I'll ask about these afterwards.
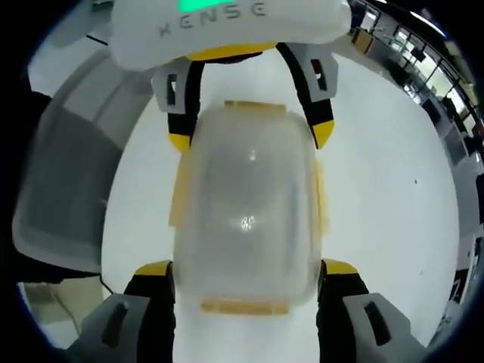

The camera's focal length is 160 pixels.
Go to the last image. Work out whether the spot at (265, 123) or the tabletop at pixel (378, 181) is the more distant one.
The tabletop at pixel (378, 181) is deeper.
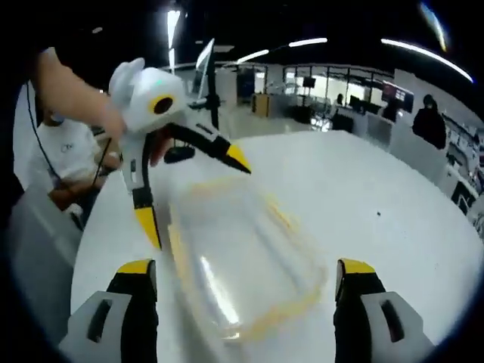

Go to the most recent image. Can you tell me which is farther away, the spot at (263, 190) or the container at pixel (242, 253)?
The spot at (263, 190), by depth.
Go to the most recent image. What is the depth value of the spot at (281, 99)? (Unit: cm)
It's about 408.0 cm away.
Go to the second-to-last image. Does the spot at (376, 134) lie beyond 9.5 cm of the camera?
Yes
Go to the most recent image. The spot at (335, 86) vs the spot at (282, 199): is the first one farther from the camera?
Yes
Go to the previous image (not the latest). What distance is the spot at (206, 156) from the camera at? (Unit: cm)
Depth: 13.8 cm.
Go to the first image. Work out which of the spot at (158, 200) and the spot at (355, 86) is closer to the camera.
The spot at (158, 200).
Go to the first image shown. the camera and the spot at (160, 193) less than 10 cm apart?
No
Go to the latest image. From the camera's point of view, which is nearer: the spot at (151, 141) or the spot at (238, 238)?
The spot at (151, 141) is closest.
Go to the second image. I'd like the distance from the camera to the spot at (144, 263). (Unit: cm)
Estimated at 8.3 cm.
